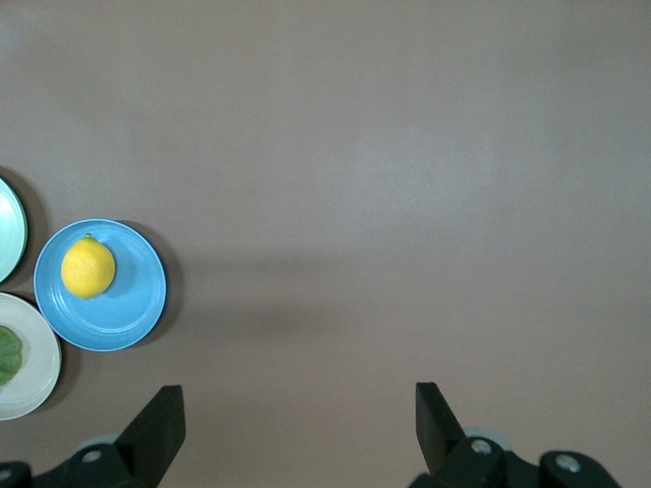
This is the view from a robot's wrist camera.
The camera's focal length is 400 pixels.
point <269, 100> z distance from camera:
57.2 cm
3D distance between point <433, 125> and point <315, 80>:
18.2 cm
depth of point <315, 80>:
56.7 cm
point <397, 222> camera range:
57.9 cm
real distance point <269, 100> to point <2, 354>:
54.7 cm
